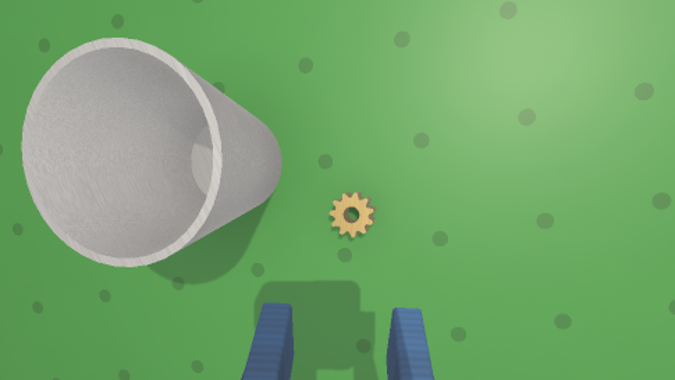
Question: How far does the gear at <345, 217> lie from the point of view of this shot? (in m)
Answer: Roughly 0.199 m

Question: Estimate the camera's range to the cup at <139, 153>. (in m)
Answer: Roughly 0.189 m

Question: What's the camera's distance to the surface at <215, 222>? (in m)
Answer: Roughly 0.145 m

Question: What distance is the surface at <220, 230> from the camera at? (in m)
Answer: Roughly 0.223 m

Question: Checking: how far is the surface at <521, 247> from my camera right now? (in m)
Answer: Roughly 0.189 m

